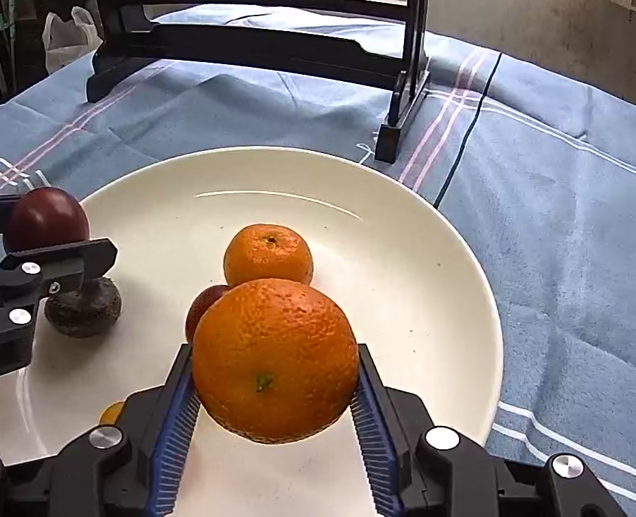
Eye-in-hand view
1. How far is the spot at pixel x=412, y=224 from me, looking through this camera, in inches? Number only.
10
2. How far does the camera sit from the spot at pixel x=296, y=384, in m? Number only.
0.10
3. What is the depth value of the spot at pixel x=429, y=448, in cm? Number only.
7
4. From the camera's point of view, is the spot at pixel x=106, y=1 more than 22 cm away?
Yes
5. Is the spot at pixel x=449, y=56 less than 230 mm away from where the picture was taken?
No
